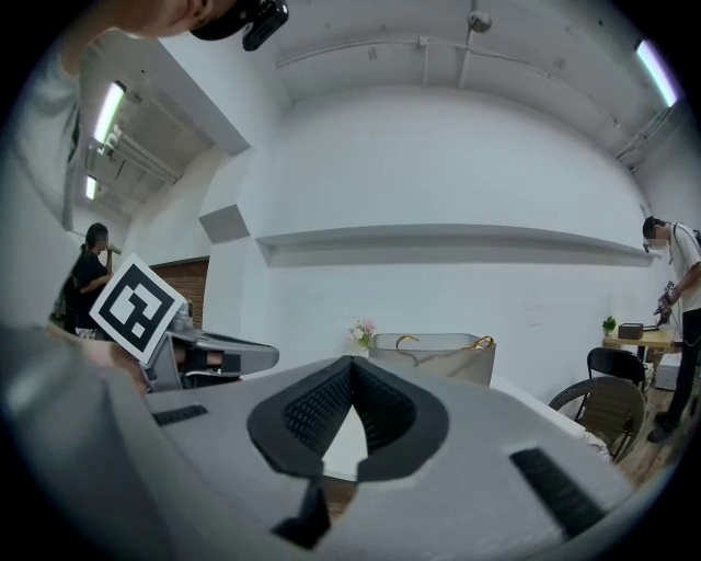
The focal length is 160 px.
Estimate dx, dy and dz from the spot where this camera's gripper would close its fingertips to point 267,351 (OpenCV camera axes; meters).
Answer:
(-0.085, 0.031, 0.053)

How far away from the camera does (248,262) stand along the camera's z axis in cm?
85.5

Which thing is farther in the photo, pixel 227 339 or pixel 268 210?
pixel 268 210

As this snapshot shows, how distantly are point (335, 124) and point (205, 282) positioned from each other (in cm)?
167.3

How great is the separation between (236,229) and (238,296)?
406 mm

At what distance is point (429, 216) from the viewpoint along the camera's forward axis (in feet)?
2.38

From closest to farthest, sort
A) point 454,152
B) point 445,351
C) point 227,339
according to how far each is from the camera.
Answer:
point 227,339
point 445,351
point 454,152

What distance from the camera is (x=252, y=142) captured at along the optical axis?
884mm

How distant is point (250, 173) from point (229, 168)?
254 millimetres

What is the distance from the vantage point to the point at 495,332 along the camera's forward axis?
0.70m

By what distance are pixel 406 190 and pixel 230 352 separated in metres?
0.92

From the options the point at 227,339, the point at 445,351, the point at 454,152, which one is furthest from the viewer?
the point at 454,152

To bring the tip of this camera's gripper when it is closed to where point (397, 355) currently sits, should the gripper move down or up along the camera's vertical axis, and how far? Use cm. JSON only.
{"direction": "down", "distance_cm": 16.4}

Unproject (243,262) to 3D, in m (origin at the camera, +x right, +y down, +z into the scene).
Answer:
(-0.622, -0.070, 0.847)

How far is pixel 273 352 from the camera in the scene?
0.539 feet

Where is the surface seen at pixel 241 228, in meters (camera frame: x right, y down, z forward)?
(-0.657, -0.274, 0.855)

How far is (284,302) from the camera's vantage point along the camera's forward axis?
3.107 feet

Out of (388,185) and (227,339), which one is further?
(388,185)

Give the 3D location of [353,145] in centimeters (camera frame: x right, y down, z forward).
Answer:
(0.7, -84.2, 91.2)

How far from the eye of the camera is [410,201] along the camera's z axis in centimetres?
76.0

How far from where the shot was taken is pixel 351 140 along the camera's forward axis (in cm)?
92.5

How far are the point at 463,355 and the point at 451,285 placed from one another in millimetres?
519

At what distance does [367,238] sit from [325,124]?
1023 mm

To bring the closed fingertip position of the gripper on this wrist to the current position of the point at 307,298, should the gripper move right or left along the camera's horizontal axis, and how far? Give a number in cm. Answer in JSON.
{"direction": "left", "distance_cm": 25.1}

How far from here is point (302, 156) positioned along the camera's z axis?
38.39 inches

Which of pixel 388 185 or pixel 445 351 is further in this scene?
pixel 388 185

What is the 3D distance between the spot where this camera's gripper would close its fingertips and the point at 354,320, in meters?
0.77
